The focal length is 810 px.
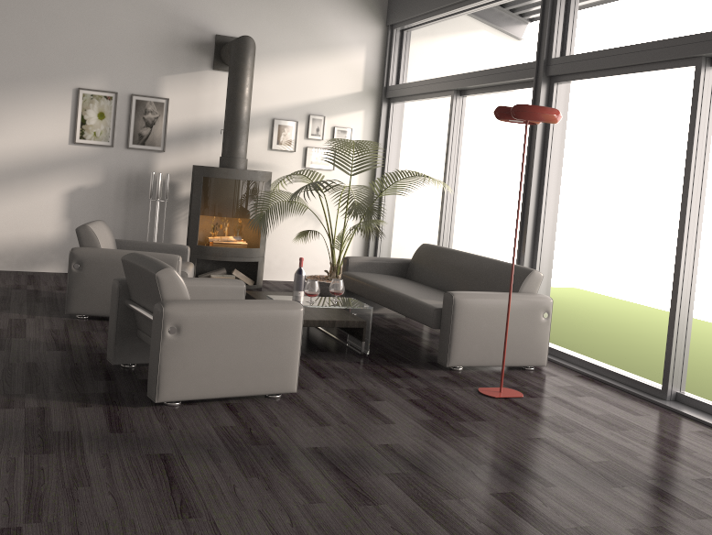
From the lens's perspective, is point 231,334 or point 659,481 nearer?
point 659,481

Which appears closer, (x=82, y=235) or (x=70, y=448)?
(x=70, y=448)

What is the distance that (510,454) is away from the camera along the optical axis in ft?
13.2

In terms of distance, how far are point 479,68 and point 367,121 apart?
164 centimetres

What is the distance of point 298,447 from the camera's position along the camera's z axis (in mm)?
3826

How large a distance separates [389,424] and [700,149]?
8.81 ft

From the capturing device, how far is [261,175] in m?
8.40

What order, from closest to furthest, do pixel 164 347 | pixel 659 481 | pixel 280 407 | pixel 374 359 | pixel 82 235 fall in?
1. pixel 659 481
2. pixel 164 347
3. pixel 280 407
4. pixel 374 359
5. pixel 82 235

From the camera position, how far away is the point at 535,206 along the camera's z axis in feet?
21.7

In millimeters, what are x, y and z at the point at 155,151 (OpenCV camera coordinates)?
(-2155, -1241, 8609)

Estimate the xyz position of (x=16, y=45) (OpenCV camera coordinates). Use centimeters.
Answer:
(-341, -222, 796)

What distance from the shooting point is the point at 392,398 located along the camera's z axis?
480 cm

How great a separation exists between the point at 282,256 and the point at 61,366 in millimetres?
4635

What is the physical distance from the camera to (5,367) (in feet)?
15.4

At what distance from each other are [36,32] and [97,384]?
194 inches

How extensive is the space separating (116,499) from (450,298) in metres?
3.01

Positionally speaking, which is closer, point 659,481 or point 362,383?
point 659,481

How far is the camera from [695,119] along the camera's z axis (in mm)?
5095

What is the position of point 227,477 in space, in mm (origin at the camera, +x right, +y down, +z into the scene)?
(-526, 855, 3385)

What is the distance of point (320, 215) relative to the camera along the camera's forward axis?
9417 mm

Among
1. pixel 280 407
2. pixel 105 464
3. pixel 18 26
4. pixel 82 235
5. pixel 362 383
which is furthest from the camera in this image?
pixel 18 26

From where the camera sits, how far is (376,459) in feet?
12.4

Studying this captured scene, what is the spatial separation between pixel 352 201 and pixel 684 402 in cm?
506
